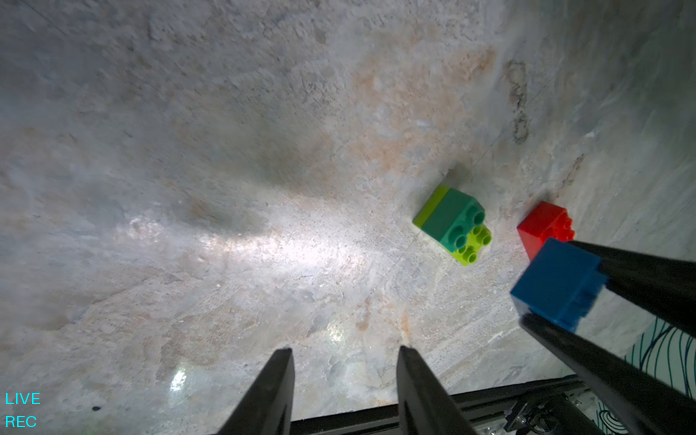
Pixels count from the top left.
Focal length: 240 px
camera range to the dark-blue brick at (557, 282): 12 cm
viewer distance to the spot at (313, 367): 19 cm
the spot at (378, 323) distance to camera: 19 cm
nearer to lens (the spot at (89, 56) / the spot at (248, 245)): the spot at (89, 56)
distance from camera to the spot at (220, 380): 16 cm
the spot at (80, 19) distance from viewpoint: 8 cm
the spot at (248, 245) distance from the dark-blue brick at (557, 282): 16 cm
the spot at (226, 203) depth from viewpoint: 12 cm
